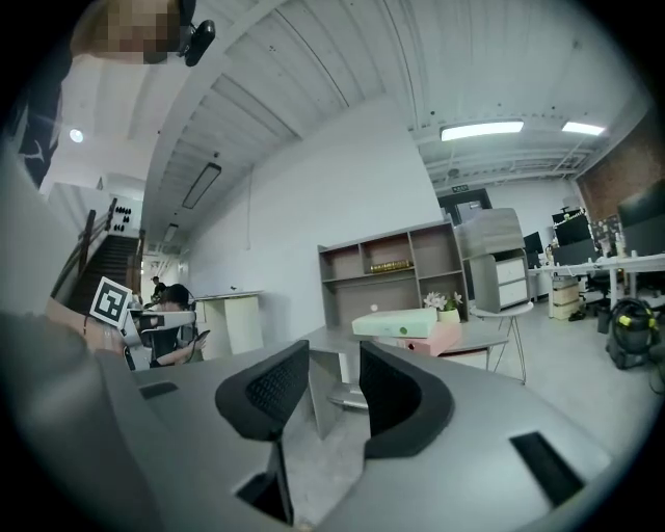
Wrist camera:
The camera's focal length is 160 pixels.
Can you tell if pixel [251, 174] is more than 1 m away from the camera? Yes.
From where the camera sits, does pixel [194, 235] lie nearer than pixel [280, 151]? No.
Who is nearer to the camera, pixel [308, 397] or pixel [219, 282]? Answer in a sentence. For pixel [308, 397] versus pixel [219, 282], closer to the camera is pixel [308, 397].
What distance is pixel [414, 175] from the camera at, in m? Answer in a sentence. The camera sees pixel [414, 175] at a depth of 0.96 m.
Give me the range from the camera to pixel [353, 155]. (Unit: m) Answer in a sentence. From the viewpoint of this photo, pixel [353, 155] is 1.20 m away.
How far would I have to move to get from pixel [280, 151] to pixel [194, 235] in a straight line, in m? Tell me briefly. Straight-line distance, pixel [280, 151] to pixel [194, 235]: 3.06 m.
